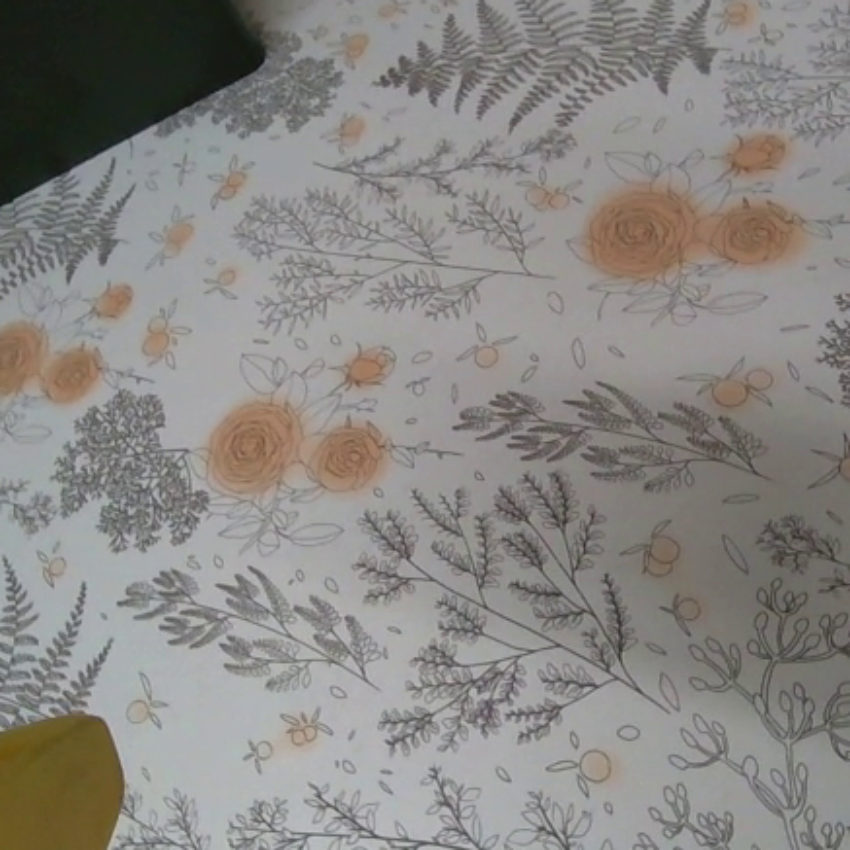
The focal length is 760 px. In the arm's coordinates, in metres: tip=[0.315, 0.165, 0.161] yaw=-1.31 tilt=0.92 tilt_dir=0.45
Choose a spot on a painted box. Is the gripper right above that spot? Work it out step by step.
Painted box: pixel (49, 78)
Going straight down, the gripper lands at: (609, 792)
Gap right in the image ≈ -0.231 m
Gap up in the image ≈ 0.311 m
Image right, in the arm's axes = (cos(yaw), sin(yaw)) = (cos(-1.31), sin(-1.31)) = (0.258, -0.966)
Image up, in the arm's axes = (-sin(yaw), cos(yaw)) = (0.966, 0.258)
Move = gap right × image right + gap up × image up = -0.231 × (0.258, -0.966) + 0.311 × (0.966, 0.258) = (0.241, 0.303) m
New position = tip + move = (0.315, 0.165) + (0.241, 0.303) = (0.556, 0.468) m
Length of the move = √(0.241² + 0.303²) = 0.387 m
Lined up (within 0.02 m)? 0.387 ≥ 0.02, so no
